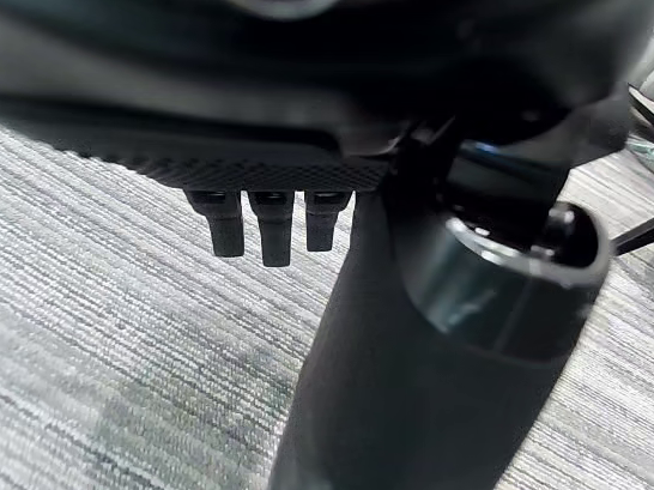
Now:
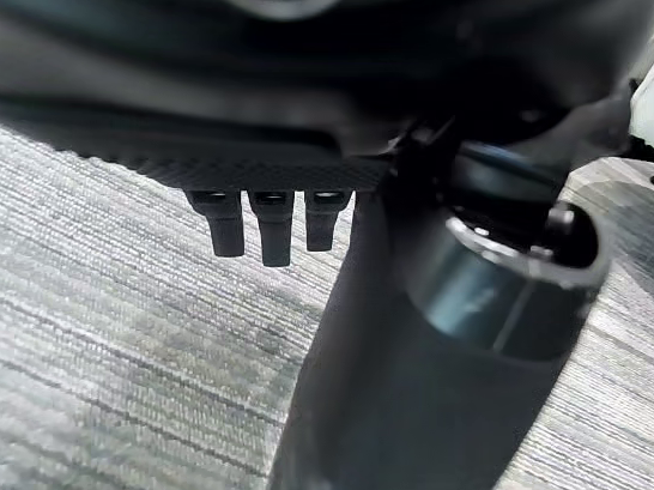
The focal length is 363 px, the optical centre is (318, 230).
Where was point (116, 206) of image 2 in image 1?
[179, 310]
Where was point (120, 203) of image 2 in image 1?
[183, 306]
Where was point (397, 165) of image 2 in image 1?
on the gripper
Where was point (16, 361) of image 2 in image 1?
out of view
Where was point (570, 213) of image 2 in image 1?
on the gripper
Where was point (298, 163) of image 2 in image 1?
on the gripper
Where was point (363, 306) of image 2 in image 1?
on the gripper
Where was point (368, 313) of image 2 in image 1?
on the gripper
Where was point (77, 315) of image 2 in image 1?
[135, 451]
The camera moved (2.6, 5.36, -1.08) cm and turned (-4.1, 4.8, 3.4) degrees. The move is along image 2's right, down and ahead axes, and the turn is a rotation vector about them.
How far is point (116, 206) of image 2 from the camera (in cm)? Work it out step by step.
Match in image 1: (179, 310)
Lens distortion: small
With the camera's turn undone = (179, 310) rotated by (4.1, -4.8, -3.4) degrees = (150, 295)
Disparity in y = 295 − 206 = 89 px
Pixels from centre = 295 − 230 = 65 px
Depth = (focal length × move down − pixels from centre × move ahead) / disparity = (363 × 5.36 − 65 × (-1.08)) / 89 = (1945.68 − (-70.2)) / 89 = 2015.88 / 89 = 22.7 cm
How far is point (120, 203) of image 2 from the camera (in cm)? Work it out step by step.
Match in image 1: (183, 306)
Lens distortion: small
With the camera's turn undone = (183, 306) rotated by (4.1, -4.8, -3.4) degrees = (153, 290)
Disparity in y = 290 − 203 = 87 px
Pixels from centre = 290 − 230 = 60 px
Depth = (focal length × move down − pixels from centre × move ahead) / disparity = (363 × 5.36 − 60 × (-1.08)) / 87 = (1945.68 − (-64.8)) / 87 = 2010.48 / 87 = 23.1 cm
